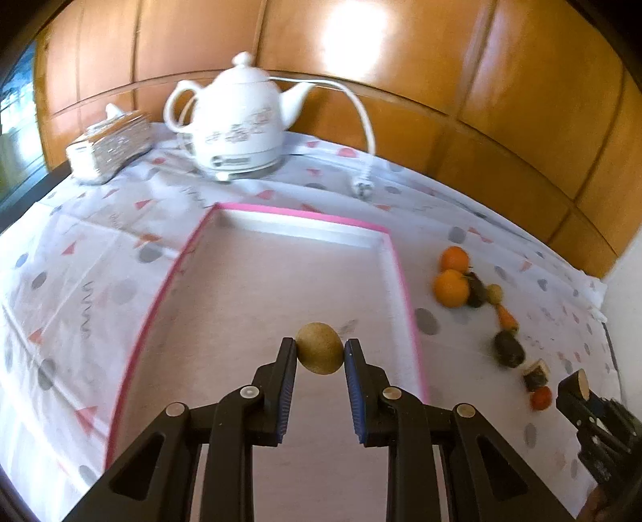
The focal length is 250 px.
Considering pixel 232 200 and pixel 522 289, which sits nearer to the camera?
pixel 232 200

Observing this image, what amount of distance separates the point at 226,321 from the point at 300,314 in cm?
5.9

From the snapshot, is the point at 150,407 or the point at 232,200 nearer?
the point at 150,407

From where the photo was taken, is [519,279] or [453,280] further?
[519,279]

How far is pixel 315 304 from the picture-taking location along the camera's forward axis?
8.04 inches

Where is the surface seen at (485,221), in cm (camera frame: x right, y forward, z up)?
(33.7, 40.4, 11.8)

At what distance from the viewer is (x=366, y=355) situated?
0.18 m

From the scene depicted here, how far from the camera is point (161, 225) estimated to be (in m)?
0.24

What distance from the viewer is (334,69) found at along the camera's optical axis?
0.32 metres

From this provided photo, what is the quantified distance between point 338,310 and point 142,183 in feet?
1.17

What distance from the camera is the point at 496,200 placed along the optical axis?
0.41 m

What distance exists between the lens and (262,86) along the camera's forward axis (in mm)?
257

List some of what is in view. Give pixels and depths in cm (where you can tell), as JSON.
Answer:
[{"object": "dark avocado", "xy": [508, 348], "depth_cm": 18.5}, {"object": "patterned cloth", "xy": [80, 257]}, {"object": "tomato", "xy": [541, 398]}, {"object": "white kettle", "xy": [237, 124], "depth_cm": 26.7}, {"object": "pink-rimmed tray", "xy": [392, 258], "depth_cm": 22.1}, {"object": "small tan round fruit", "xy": [319, 347], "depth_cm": 11.3}]

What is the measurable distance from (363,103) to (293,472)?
50.7 centimetres

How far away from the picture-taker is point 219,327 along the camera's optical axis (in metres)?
0.17

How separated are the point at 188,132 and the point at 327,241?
28.1cm

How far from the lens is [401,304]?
0.19 m

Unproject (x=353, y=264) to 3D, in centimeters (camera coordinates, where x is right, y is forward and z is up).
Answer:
(3.4, 24.4, 1.5)
